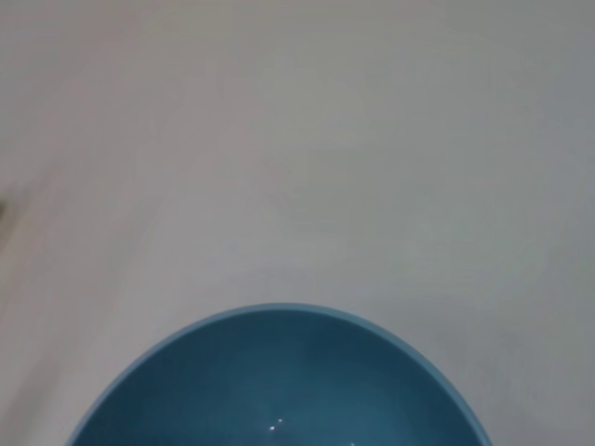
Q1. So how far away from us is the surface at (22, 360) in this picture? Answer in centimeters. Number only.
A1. 30.9

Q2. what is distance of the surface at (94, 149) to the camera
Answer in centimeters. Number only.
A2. 39.3

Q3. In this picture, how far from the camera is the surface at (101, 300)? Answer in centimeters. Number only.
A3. 32.1

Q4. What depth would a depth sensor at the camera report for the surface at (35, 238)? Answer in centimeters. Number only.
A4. 35.4

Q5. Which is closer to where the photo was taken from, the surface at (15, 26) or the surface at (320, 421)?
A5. surface at (320, 421)

